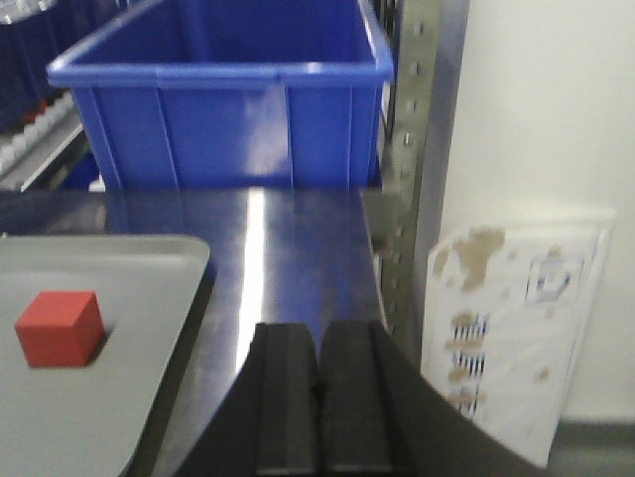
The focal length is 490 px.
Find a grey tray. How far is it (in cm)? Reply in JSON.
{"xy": [71, 422], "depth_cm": 27.9}
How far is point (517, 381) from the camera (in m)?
0.964
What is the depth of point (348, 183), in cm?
57.3
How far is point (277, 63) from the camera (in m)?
0.887
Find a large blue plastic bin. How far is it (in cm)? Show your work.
Position in the image: (199, 93)
Edges: (73, 94), (381, 94)
Size in pixels = 381 - 73 = 308 px
Physical size ≈ 31.6 cm
Depth = focal length * physical size / size in pixels = 490 * 31.6 / 308 = 50.3 cm
